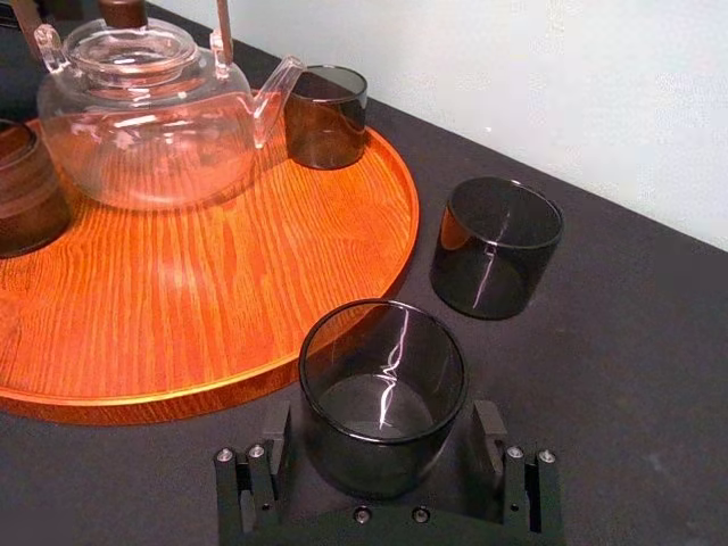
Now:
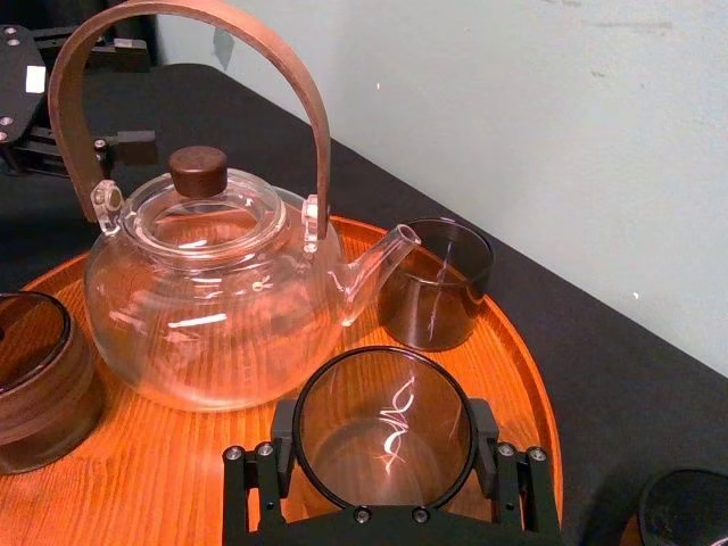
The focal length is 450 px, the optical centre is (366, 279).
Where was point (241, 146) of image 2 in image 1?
hidden
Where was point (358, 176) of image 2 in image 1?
[265, 68]
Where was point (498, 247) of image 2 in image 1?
[386, 110]
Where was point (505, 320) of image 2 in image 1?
[385, 144]
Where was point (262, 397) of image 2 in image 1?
[198, 196]
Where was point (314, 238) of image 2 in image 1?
[223, 65]
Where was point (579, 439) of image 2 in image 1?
[439, 212]
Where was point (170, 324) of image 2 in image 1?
[117, 128]
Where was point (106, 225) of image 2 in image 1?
[51, 65]
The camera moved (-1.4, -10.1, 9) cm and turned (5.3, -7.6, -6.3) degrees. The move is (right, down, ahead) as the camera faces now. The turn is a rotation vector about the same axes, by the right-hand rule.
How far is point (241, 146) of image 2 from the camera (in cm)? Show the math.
Match in image 1: hidden, so can't triangulate
Depth ≈ 51.2 cm
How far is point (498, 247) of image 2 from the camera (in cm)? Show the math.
Match in image 1: (386, 110)
Lens distortion: small
Without the rotation = (386, 110) rotated by (-5.3, 7.6, 6.3) degrees = (461, 160)
Parallax in y = 160 − 247 = -87 px
Pixels from centre = 160 − 279 = -119 px
Depth = (focal length × move down − pixels from centre × move ahead) ÷ parallax = (450 × (-10.1) − (-119) × 9) ÷ (-87) = (-4545 − (-1071)) ÷ (-87) = -3474 ÷ (-87) = 39.9 cm
